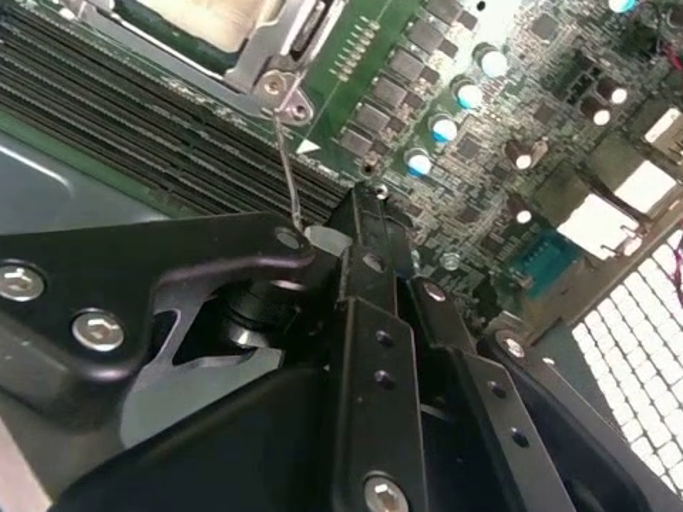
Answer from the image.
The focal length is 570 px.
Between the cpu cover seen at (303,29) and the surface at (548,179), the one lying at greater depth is the surface at (548,179).
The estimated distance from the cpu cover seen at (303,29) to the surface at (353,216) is 7.2cm.
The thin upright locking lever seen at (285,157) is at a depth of 20.2cm.
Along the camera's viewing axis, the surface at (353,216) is 14.4cm out.
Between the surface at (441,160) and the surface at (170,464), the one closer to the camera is the surface at (170,464).
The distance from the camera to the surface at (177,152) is 20.4cm.
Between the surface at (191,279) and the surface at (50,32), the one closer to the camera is the surface at (191,279).
